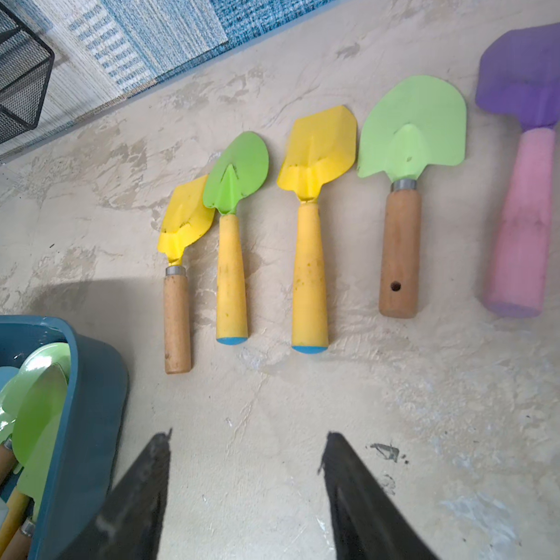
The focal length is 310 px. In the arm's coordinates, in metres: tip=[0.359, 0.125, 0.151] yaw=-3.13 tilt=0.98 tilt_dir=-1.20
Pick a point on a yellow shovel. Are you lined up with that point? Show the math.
Yellow shovel: pixel (319, 160)
Spot straight below the gripper: (344, 444)
Offset right in the picture ≈ 0.011 m, ignoring height (the point only appears left of the landing spot because of the viewpoint)
Offset up in the picture ≈ 0.186 m
Picture right, in the arm's axes = (cos(yaw), sin(yaw)) = (cos(-3.13), sin(-3.13)) = (-1.000, -0.012)
Picture up, in the arm's axes = (-sin(yaw), cos(yaw)) = (0.012, -1.000)
Move = offset right × picture right + offset up × picture up = 0.011 × (-1.000, -0.012) + 0.186 × (0.012, -1.000) = (-0.009, -0.186) m
New position = tip + move = (0.359, 0.125) + (-0.009, -0.186) = (0.350, -0.061) m
Length of the move = √((-0.009)² + (-0.186)²) = 0.186 m
Lined up (within 0.02 m)? 0.186 ≥ 0.02, so no
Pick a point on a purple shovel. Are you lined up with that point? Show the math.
Purple shovel: pixel (546, 68)
Spot straight below the gripper: (344, 444)
Offset right in the picture ≈ 0.153 m
Offset up in the picture ≈ 0.196 m
Picture right, in the arm's axes = (cos(yaw), sin(yaw)) = (cos(-3.13), sin(-3.13)) = (-1.000, -0.012)
Picture up, in the arm's axes = (-sin(yaw), cos(yaw)) = (0.012, -1.000)
Move = offset right × picture right + offset up × picture up = 0.153 × (-1.000, -0.012) + 0.196 × (0.012, -1.000) = (-0.151, -0.198) m
New position = tip + move = (0.359, 0.125) + (-0.151, -0.198) = (0.208, -0.073) m
Length of the move = √((-0.151)² + (-0.198)²) = 0.249 m
Lined up (within 0.02 m)? 0.249 ≥ 0.02, so no
